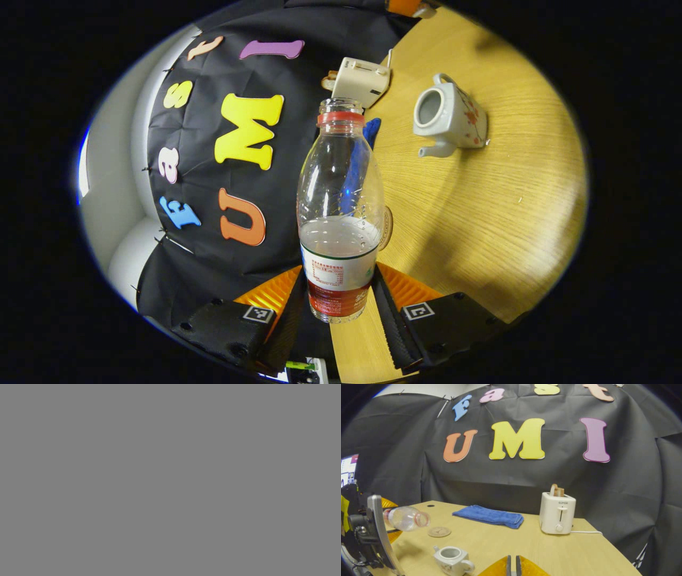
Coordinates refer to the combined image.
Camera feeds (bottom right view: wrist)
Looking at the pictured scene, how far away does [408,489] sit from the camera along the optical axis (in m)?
0.88

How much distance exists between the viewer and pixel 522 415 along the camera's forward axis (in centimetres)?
74.0

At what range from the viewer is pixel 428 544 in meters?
0.29

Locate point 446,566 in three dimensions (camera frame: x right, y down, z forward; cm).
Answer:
(-12.2, 16.7, 15.5)

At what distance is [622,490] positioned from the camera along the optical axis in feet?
1.56

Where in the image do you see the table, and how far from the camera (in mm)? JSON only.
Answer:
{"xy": [597, 570], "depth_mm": 176}

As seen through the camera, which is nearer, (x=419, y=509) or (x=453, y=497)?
(x=419, y=509)

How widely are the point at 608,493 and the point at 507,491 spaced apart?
1.888 ft

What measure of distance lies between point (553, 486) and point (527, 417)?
53.1cm

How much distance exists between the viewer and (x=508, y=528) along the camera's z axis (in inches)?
19.35

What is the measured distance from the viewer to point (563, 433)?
24.62 inches

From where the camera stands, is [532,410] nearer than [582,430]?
No

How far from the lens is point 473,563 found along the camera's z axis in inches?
9.14

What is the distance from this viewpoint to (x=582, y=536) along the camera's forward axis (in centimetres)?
39.8

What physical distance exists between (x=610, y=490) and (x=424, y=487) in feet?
4.60

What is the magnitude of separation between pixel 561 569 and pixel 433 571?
30.2 cm

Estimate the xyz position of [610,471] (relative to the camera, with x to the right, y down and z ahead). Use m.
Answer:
(0.506, -0.076, 0.510)

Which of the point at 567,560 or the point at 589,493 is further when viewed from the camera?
the point at 589,493
